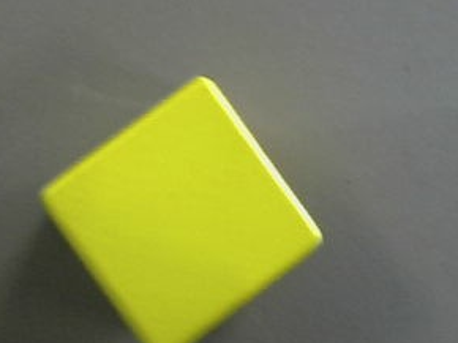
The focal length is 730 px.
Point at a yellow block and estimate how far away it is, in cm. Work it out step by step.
Pixel: (177, 214)
Edges: (96, 281), (267, 158)
Span in the image = sqrt((267 - 96)^2 + (281 - 158)^2) = 211 px
Real span ≈ 4.8 cm
Distance from the camera = focal length * real span / span in the image = 730 * 4.8 / 211 = 16.6 cm
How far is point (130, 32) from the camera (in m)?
0.22
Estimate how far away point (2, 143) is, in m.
0.22
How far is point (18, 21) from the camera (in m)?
0.22
